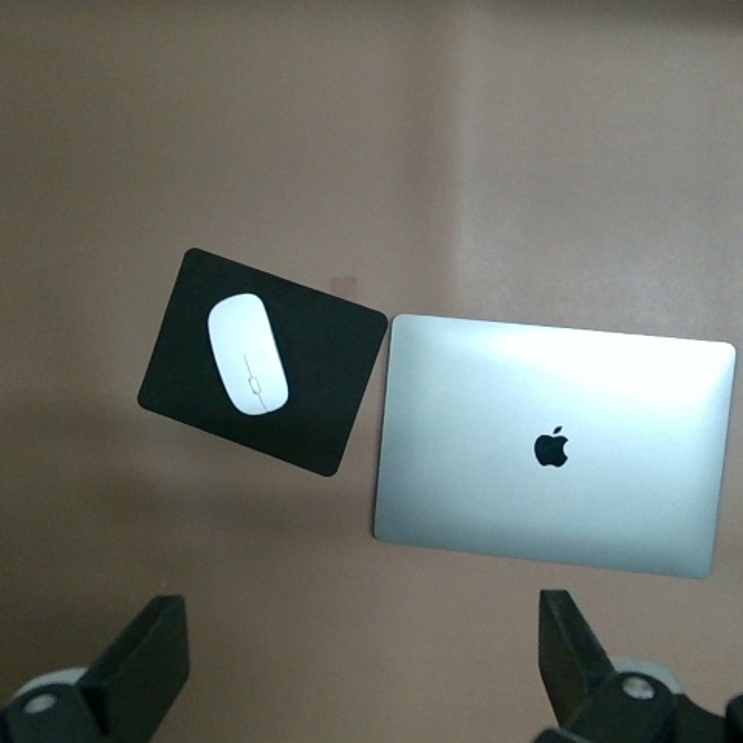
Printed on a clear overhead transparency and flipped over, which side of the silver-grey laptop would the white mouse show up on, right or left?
right
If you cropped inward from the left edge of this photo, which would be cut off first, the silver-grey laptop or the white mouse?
the white mouse
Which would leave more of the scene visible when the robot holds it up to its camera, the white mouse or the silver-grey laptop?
the white mouse
